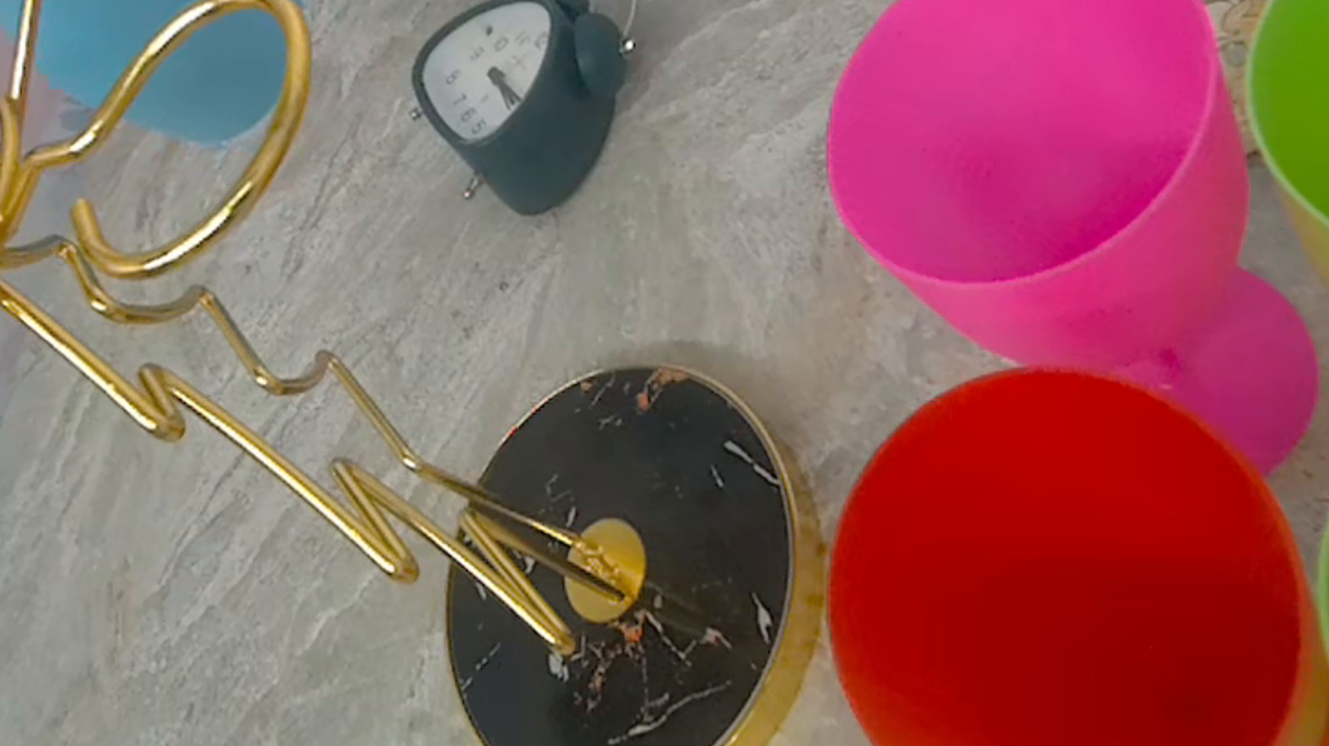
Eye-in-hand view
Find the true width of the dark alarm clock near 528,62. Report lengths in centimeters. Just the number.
8.5
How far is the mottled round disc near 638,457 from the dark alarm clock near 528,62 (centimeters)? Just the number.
17.7
